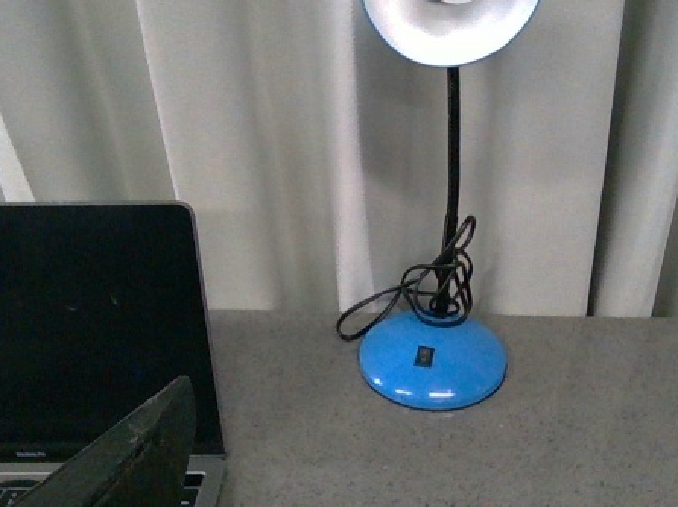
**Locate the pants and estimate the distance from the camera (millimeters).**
Pants not visible.

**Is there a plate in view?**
No.

